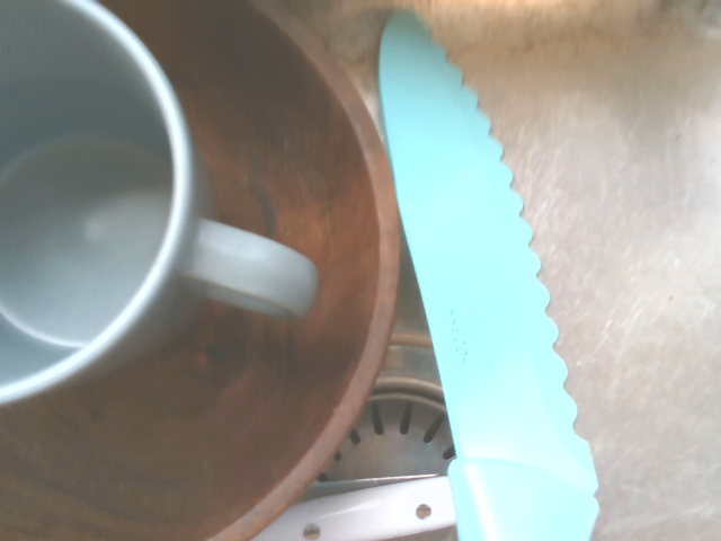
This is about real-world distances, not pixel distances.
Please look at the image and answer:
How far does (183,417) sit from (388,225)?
9.2cm

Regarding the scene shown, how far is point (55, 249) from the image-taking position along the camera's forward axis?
0.203m

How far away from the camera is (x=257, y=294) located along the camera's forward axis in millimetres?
154

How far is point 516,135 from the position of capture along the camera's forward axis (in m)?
0.235

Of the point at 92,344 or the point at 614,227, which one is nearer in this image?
the point at 92,344

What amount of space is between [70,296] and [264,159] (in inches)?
2.75

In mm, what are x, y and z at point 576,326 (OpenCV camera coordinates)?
(71, 20, 227)

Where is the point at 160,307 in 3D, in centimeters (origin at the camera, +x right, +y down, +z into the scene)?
(-4.5, 0.9, 15.2)

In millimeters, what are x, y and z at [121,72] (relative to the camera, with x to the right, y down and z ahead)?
(-59, -47, 169)

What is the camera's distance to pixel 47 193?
0.204 m

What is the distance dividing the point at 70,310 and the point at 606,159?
17.9 cm

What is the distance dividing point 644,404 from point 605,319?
3.0 cm

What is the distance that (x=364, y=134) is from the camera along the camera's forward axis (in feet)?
0.559

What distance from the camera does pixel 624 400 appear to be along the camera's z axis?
0.737 feet

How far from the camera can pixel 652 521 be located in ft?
0.723

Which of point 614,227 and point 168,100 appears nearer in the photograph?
point 168,100

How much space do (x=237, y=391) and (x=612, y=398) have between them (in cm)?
12.1

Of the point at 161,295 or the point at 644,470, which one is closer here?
the point at 161,295

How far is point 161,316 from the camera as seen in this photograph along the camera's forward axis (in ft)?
0.530

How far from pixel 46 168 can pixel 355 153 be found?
0.097m

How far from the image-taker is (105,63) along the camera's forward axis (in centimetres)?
16.9
